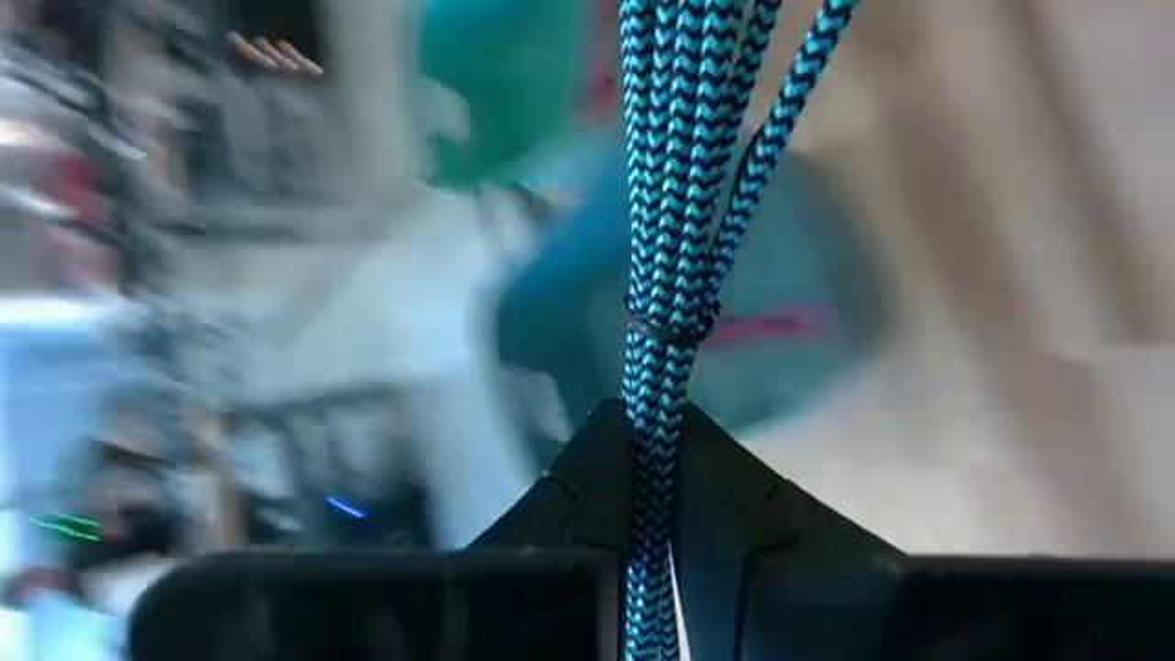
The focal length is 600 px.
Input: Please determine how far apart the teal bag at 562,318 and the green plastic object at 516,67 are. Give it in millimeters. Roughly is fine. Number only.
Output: 258
